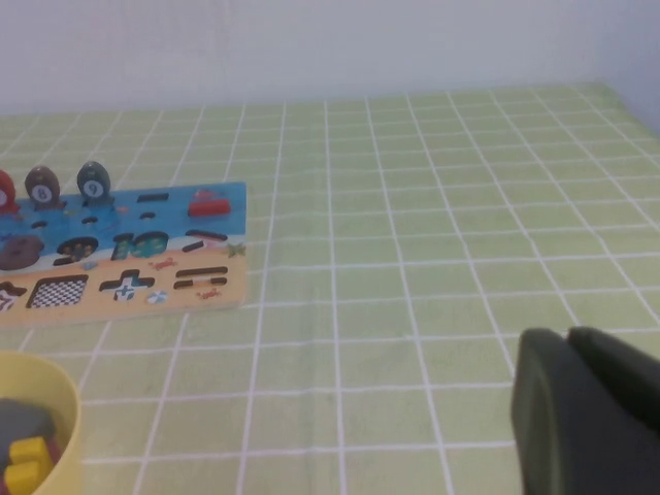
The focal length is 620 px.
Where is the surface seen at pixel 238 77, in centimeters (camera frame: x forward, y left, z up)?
(77.5, 10.3, 22.0)

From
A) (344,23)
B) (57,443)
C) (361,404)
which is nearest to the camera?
(57,443)

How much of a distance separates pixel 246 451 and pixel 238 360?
0.069 m

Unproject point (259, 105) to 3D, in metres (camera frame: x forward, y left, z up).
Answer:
(0.768, 0.077, 0.184)

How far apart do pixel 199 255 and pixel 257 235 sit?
0.051 m

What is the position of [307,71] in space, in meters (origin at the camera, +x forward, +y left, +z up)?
(0.770, 0.017, 0.226)

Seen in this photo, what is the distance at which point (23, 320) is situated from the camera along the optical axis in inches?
16.17

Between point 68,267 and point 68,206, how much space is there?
102 mm

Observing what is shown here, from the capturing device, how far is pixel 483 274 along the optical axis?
0.437 metres

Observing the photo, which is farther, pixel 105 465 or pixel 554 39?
pixel 554 39

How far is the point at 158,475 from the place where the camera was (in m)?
0.303

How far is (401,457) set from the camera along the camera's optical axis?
30.6cm

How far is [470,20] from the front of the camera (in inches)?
29.24

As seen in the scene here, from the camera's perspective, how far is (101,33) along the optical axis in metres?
0.749

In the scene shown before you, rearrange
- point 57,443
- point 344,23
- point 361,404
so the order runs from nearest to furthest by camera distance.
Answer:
point 57,443 → point 361,404 → point 344,23

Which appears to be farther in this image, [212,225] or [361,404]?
[212,225]

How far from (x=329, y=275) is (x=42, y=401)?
0.203 m

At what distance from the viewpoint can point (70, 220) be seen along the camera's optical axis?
521 mm

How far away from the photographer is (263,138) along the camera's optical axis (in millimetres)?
675

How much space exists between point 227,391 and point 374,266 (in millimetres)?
152

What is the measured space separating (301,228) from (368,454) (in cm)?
23.2

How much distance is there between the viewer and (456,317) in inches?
15.66

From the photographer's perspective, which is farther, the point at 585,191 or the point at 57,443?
the point at 585,191
